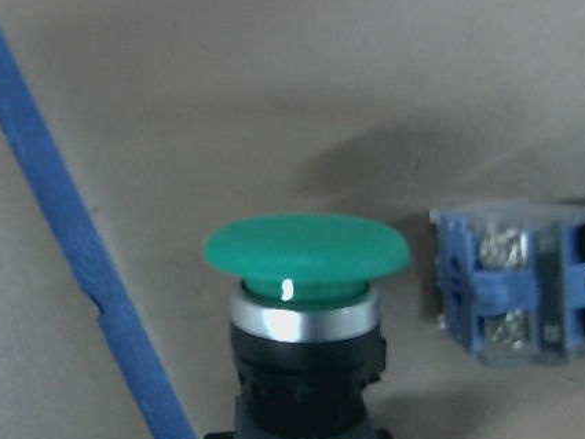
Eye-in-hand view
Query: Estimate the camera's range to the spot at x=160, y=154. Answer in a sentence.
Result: I'd estimate 15.3cm.
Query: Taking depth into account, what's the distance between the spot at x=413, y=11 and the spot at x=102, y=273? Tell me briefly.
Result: Estimated: 9.8cm.
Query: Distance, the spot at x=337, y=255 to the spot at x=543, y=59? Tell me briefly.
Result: Close to 7.9cm.
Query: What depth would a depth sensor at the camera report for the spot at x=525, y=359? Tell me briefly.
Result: Maybe 12.9cm.
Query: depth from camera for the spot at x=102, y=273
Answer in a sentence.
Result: The camera is 15.4cm from the spot at x=102, y=273.
